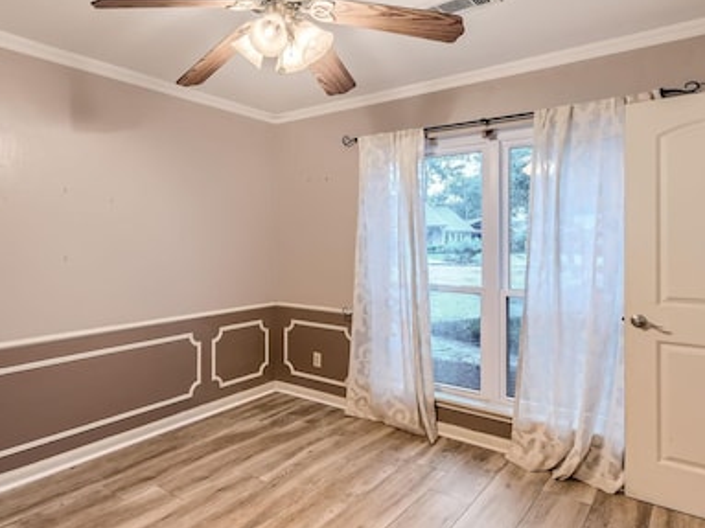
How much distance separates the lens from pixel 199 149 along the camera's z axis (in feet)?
11.6

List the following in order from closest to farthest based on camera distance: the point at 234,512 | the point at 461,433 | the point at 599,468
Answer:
the point at 234,512, the point at 599,468, the point at 461,433

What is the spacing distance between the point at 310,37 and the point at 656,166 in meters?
1.96

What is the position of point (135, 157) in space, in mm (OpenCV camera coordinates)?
(-1484, -730, 3069)

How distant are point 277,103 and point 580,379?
2.86m

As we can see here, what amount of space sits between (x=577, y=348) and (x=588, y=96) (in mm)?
1462

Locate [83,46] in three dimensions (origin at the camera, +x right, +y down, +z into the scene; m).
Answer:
(-1.57, -1.27, 2.55)

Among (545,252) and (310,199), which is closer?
(545,252)

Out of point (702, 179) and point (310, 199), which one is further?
point (310, 199)

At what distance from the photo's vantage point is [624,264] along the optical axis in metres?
2.79

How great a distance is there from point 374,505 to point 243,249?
2.16 metres

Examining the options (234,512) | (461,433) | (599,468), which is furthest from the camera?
(461,433)

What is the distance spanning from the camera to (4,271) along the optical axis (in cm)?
245

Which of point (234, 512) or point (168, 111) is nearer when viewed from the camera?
point (234, 512)

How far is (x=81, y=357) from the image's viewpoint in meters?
2.85

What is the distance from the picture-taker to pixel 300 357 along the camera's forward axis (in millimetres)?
4216

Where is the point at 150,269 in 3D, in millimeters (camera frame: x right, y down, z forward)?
(-1420, 30, 3223)

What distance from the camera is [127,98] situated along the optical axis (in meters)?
2.99

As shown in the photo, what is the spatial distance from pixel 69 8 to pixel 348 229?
2.44 metres

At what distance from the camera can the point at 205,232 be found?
3.63 meters

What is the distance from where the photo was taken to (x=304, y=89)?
3.50m

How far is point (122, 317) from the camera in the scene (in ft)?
10.1

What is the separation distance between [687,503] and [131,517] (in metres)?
2.73
